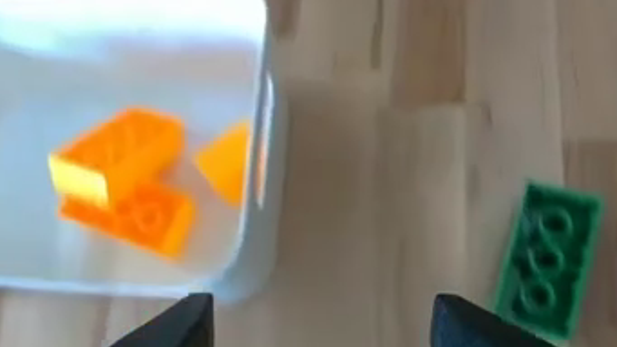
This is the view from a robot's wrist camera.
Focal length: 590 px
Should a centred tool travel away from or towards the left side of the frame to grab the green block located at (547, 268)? away from
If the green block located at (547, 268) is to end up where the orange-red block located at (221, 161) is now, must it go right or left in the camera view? left
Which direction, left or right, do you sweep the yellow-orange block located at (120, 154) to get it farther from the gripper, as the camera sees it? left
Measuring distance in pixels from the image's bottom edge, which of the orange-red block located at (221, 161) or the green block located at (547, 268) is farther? the orange-red block
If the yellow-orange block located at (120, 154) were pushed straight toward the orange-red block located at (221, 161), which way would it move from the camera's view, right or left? right
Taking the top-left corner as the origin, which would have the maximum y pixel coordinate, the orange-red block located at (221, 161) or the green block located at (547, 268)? the green block
